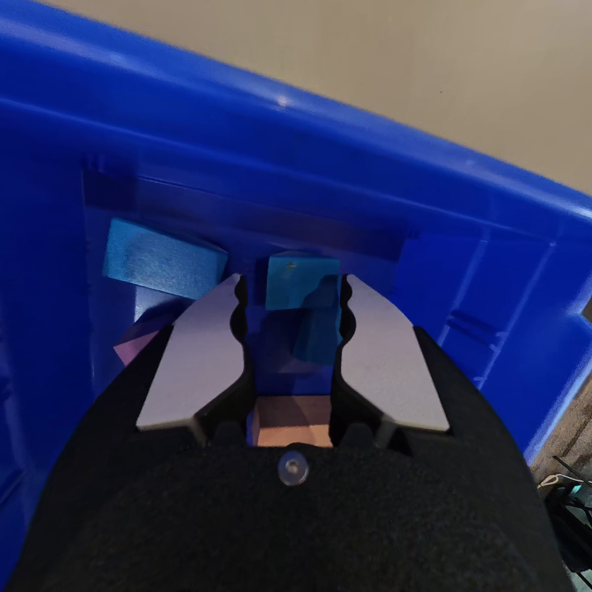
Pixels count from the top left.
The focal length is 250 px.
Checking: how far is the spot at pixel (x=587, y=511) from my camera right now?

191 cm.

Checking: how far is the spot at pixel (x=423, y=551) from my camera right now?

4 cm.

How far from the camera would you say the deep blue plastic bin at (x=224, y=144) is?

6 cm.

